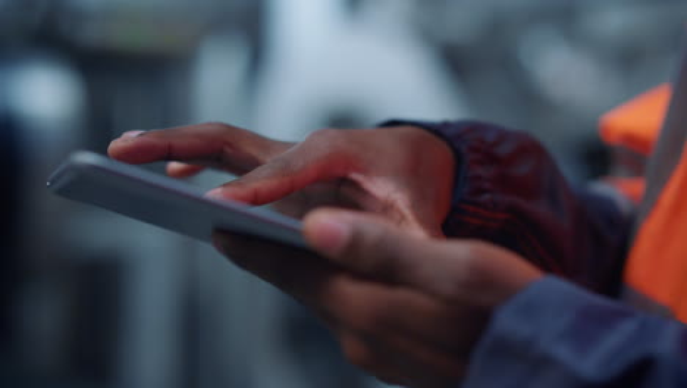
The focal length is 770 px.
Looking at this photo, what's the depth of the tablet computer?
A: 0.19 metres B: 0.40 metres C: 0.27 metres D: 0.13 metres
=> B: 0.40 metres
